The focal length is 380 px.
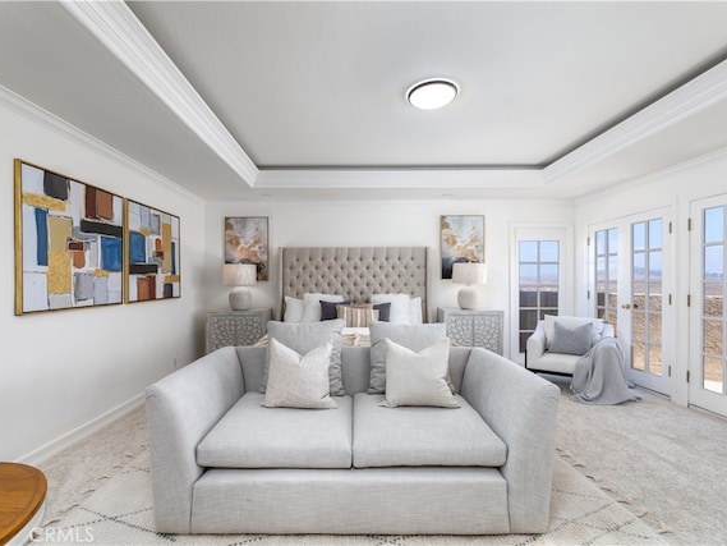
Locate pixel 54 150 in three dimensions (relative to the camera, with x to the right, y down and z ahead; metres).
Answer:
(-2.11, -0.84, 2.56)

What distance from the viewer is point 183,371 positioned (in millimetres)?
2011

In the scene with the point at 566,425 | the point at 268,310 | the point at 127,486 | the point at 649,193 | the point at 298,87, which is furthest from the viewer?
the point at 268,310

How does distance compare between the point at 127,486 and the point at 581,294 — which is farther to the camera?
the point at 581,294

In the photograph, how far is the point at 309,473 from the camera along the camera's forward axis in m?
1.75

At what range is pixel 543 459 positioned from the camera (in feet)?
5.59

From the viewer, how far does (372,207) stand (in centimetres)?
515

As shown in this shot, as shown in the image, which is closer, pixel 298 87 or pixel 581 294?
pixel 298 87

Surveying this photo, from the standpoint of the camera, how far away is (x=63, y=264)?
2.59m

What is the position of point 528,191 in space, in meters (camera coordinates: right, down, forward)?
(2.02, -1.00, 4.64)

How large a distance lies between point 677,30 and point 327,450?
2.77m

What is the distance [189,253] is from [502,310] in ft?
13.6

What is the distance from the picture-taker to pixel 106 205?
303cm

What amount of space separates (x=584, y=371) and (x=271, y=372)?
3.14 meters

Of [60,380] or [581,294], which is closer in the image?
[60,380]

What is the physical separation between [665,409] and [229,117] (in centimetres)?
454

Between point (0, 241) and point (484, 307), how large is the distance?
484cm

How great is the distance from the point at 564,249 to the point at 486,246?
1.08 m

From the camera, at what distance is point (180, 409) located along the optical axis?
5.73ft

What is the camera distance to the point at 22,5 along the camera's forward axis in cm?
147

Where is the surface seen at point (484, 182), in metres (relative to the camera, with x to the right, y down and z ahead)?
(1.42, -1.06, 4.44)

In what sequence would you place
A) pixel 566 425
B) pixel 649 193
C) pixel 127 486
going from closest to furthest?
pixel 127 486 < pixel 566 425 < pixel 649 193

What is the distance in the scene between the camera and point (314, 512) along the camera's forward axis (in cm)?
171
